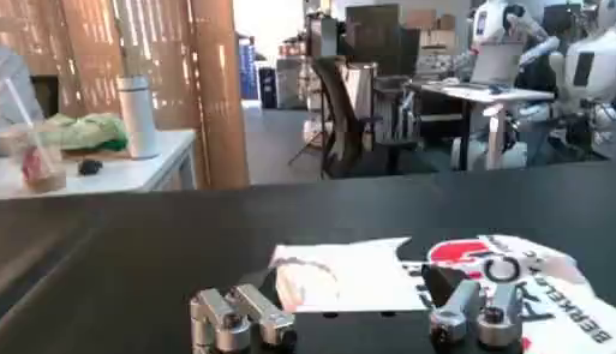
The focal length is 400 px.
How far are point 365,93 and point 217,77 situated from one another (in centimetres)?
89.0

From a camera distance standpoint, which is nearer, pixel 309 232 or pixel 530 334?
pixel 530 334

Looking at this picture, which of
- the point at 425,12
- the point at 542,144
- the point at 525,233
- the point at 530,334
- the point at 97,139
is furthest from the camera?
the point at 425,12

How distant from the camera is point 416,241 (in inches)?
20.26

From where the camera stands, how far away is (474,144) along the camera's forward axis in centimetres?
289.9

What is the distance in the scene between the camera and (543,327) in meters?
0.322

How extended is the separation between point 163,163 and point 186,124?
159.0cm

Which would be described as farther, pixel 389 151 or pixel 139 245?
pixel 389 151

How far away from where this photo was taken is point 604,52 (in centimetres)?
177.8

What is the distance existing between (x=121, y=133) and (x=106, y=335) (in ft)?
2.375

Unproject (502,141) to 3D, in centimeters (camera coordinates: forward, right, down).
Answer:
(192.4, 97.5, -18.0)

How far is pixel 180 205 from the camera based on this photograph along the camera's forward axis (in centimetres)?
68.1

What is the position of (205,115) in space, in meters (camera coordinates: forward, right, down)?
(2.523, -0.633, -0.382)

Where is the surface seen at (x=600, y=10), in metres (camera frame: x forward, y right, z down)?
(1.779, 1.382, -0.788)

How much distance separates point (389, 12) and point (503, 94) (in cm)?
92.8

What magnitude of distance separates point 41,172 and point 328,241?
0.578 metres

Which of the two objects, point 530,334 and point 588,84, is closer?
point 530,334

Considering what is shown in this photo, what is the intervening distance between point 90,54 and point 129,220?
1923 mm

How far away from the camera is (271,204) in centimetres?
66.7

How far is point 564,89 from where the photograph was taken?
6.516 ft

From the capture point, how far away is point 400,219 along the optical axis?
1.912ft

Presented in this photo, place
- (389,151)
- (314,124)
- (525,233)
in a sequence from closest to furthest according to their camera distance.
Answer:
(525,233) < (389,151) < (314,124)

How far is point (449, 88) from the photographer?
2.027 metres
